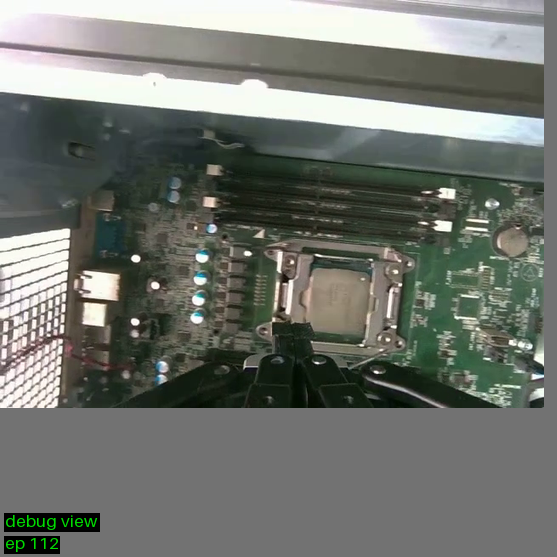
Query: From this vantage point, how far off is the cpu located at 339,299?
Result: 225 millimeters
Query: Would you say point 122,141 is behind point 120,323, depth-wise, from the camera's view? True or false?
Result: false
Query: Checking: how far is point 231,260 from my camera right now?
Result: 229 millimeters
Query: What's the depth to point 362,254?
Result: 230 millimeters
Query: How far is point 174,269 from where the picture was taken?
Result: 233 millimeters
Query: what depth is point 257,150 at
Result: 227 millimeters
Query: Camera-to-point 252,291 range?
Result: 233 millimeters
